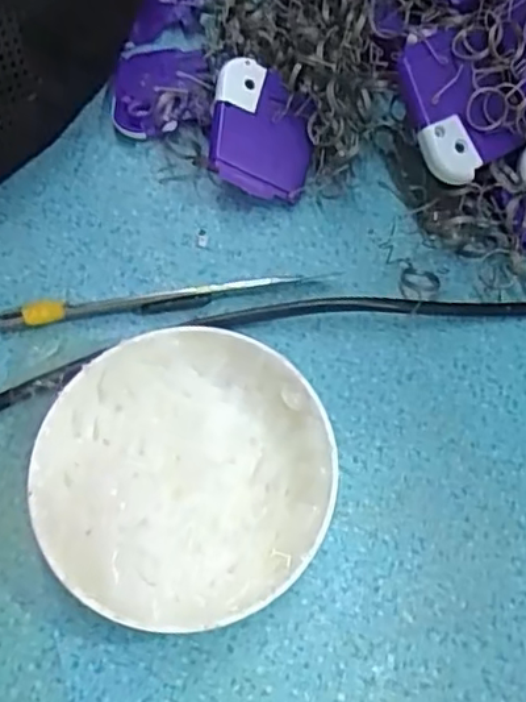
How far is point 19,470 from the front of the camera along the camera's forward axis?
299mm

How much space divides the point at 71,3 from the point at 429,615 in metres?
0.304

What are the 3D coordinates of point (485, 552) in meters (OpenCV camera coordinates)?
(0.085, 0.077, 0.283)

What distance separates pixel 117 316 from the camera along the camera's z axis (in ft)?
1.057

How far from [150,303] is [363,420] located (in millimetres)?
103

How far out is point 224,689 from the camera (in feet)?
0.866

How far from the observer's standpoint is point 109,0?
0.350 meters

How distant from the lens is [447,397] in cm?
31.1

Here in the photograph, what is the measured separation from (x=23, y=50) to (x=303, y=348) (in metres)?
0.174

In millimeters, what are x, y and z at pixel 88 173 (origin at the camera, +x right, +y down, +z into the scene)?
(-84, -86, 362)

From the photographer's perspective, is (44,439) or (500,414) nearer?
(44,439)

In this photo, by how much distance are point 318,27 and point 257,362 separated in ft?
0.561

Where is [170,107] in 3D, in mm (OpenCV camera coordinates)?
(-45, -120, 363)

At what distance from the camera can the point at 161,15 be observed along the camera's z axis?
39.9cm

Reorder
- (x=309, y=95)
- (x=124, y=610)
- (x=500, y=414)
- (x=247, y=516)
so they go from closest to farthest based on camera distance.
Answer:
1. (x=124, y=610)
2. (x=247, y=516)
3. (x=500, y=414)
4. (x=309, y=95)

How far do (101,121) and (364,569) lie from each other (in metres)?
0.248

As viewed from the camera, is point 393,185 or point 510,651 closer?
point 510,651

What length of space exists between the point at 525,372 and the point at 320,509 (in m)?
0.114

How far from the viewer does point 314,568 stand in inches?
11.10

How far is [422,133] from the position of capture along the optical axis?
310mm

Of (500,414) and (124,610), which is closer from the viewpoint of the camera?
(124,610)

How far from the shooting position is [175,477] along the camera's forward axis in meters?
0.277

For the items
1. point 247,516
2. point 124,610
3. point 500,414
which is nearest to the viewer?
point 124,610
